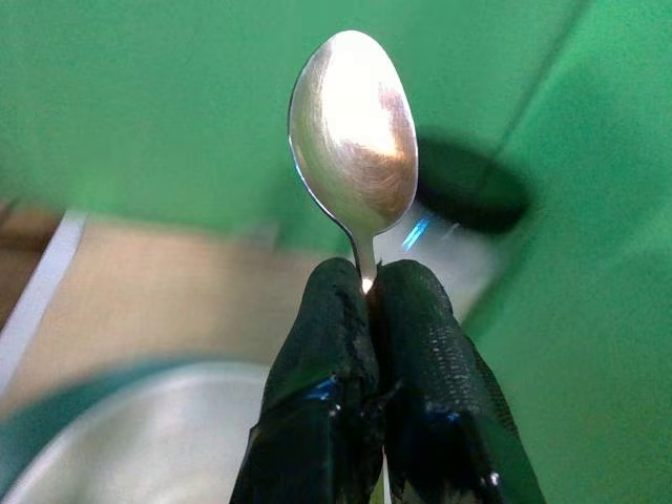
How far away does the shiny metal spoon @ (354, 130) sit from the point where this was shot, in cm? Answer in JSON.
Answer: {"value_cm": 12}
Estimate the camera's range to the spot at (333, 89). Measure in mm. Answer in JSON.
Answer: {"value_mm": 114}
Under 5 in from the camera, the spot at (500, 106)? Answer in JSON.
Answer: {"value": false}
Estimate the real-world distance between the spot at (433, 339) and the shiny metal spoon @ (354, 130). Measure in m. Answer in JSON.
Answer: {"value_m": 0.07}
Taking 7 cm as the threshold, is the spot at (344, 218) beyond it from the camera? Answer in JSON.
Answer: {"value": true}
